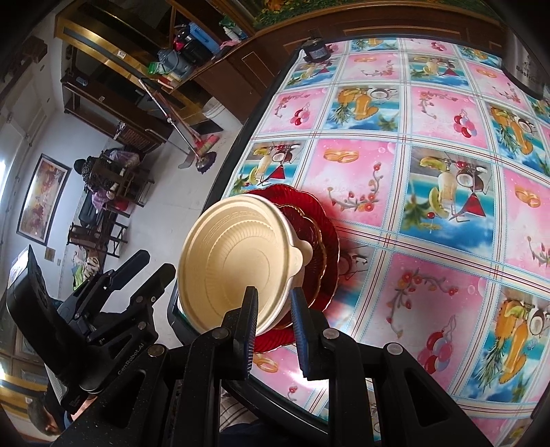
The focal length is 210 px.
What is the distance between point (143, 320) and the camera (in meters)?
0.135

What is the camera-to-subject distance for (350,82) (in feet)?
1.025

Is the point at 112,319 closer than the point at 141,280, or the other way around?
the point at 112,319

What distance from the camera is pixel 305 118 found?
0.344 metres

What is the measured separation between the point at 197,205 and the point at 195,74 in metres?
1.150

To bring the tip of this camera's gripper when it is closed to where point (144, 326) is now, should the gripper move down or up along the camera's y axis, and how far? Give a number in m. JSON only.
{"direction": "down", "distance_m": 0.029}

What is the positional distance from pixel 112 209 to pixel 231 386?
3681 mm

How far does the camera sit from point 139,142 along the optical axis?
3196mm

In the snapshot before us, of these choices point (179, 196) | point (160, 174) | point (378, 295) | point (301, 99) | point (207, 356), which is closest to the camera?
point (207, 356)

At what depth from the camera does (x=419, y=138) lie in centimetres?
21.6

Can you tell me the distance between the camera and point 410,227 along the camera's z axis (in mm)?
202

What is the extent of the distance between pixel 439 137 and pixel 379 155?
4.02 inches

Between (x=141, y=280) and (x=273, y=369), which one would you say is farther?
(x=141, y=280)

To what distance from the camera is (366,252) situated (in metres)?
0.224

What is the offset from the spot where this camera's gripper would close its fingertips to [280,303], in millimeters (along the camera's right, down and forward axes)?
(6, 16, 31)

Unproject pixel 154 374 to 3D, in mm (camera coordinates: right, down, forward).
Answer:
(-41, 47, 53)

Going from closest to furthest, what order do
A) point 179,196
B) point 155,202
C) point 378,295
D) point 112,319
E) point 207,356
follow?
point 207,356 → point 112,319 → point 378,295 → point 179,196 → point 155,202

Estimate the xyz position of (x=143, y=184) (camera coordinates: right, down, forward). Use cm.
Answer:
(-199.7, -81.7, 278.2)

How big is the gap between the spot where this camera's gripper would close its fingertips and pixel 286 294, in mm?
35

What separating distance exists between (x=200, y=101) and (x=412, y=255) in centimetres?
226.9

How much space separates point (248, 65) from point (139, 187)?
2555 mm

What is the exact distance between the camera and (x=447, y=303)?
15.4cm

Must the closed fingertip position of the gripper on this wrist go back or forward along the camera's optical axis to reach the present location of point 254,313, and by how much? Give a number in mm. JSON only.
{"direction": "back", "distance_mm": 28}

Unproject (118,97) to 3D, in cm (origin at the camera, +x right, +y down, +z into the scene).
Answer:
(-254.2, -231.6, 221.8)

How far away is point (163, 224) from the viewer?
2105 millimetres

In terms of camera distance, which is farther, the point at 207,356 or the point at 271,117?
the point at 271,117

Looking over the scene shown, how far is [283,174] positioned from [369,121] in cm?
16.7
